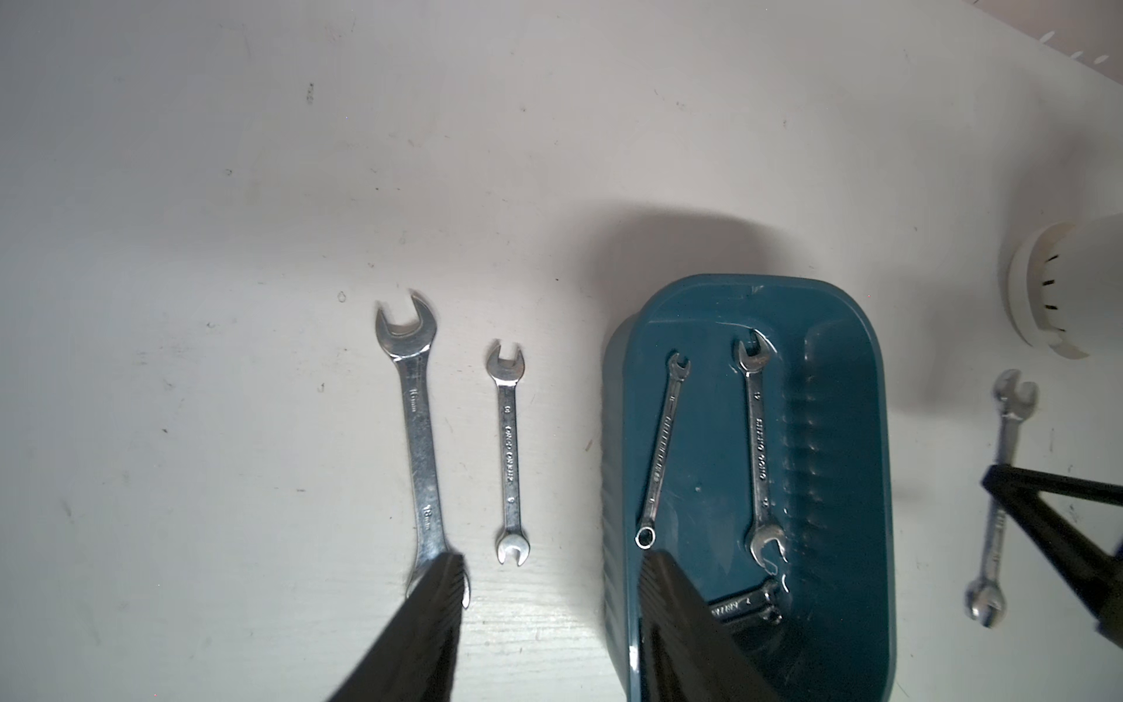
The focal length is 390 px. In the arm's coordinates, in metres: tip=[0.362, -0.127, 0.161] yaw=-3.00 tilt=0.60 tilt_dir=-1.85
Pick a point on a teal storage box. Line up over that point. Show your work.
Teal storage box: pixel (824, 654)
Spot straight below the gripper: (490, 452)
Gap right in the image ≈ 0.212 m
Gap up in the image ≈ -0.125 m
Image right, in the arm's axes = (cos(yaw), sin(yaw)) = (cos(-3.00), sin(-3.00)) = (-0.990, -0.141)
Image up, in the arm's axes = (-sin(yaw), cos(yaw)) = (0.141, -0.990)
Move = gap right × image right + gap up × image up = 0.212 × (-0.990, -0.141) + (-0.125) × (0.141, -0.990) = (-0.228, 0.094) m
Target = tip + move = (0.362, -0.127) + (-0.228, 0.094) = (0.134, -0.033) m
Length of the move = √((-0.228)² + 0.094²) = 0.247 m
Lined up before the move (within 0.02 m)? 0.247 ≥ 0.02, so no
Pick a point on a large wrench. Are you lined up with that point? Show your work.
Large wrench: pixel (403, 344)
Spot straight below the gripper: (490, 452)
Gap right in the image ≈ -0.050 m
Gap up in the image ≈ 0.060 m
Image right, in the arm's axes = (cos(yaw), sin(yaw)) = (cos(-3.00), sin(-3.00)) = (-0.990, -0.141)
Image up, in the arm's axes = (-sin(yaw), cos(yaw)) = (0.141, -0.990)
Move = gap right × image right + gap up × image up = -0.050 × (-0.990, -0.141) + 0.060 × (0.141, -0.990) = (0.058, -0.052) m
Target = tip + move = (0.362, -0.127) + (0.058, -0.052) = (0.420, -0.179) m
Length of the move = √(0.058² + (-0.052)²) = 0.078 m
Lined up (within 0.02 m)? 0.078 ≥ 0.02, so no
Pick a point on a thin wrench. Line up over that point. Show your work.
Thin wrench: pixel (766, 530)
Spot straight below the gripper: (490, 452)
Gap right in the image ≈ 0.193 m
Gap up in the image ≈ -0.059 m
Image right, in the arm's axes = (cos(yaw), sin(yaw)) = (cos(-3.00), sin(-3.00)) = (-0.990, -0.141)
Image up, in the arm's axes = (-sin(yaw), cos(yaw)) = (0.141, -0.990)
Move = gap right × image right + gap up × image up = 0.193 × (-0.990, -0.141) + (-0.059) × (0.141, -0.990) = (-0.199, 0.031) m
Target = tip + move = (0.362, -0.127) + (-0.199, 0.031) = (0.163, -0.096) m
Length of the move = √((-0.199)² + 0.031²) = 0.201 m
Lined up before the move (within 0.02 m)? 0.201 ≥ 0.02, so no
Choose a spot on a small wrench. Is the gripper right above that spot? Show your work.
Small wrench: pixel (676, 371)
Spot straight below the gripper: (490, 452)
Gap right in the image ≈ 0.124 m
Gap up in the image ≈ 0.046 m
Image right, in the arm's axes = (cos(yaw), sin(yaw)) = (cos(-3.00), sin(-3.00)) = (-0.990, -0.141)
Image up, in the arm's axes = (-sin(yaw), cos(yaw)) = (0.141, -0.990)
Move = gap right × image right + gap up × image up = 0.124 × (-0.990, -0.141) + 0.046 × (0.141, -0.990) = (-0.116, -0.063) m
Target = tip + move = (0.362, -0.127) + (-0.116, -0.063) = (0.246, -0.190) m
Length of the move = √((-0.116)² + (-0.063)²) = 0.132 m
Lined up (within 0.02 m)? 0.132 ≥ 0.02, so no
